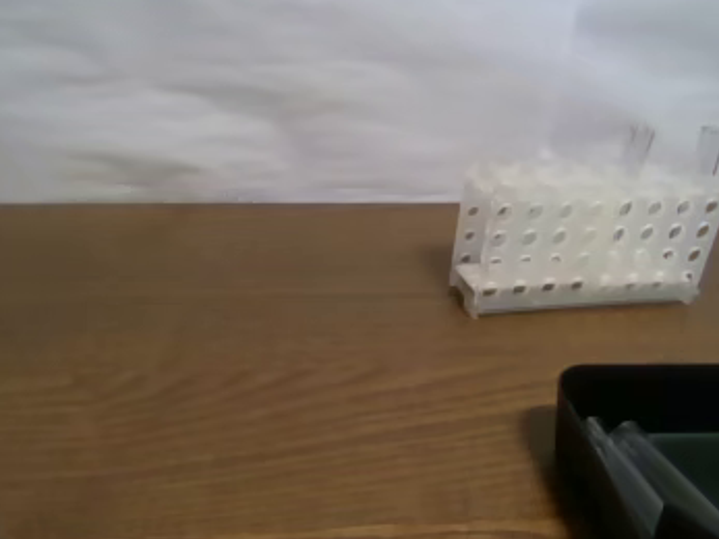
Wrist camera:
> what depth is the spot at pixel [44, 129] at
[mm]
573 mm
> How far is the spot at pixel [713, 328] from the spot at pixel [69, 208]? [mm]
529 mm
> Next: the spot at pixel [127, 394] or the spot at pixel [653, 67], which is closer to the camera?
the spot at pixel [127, 394]
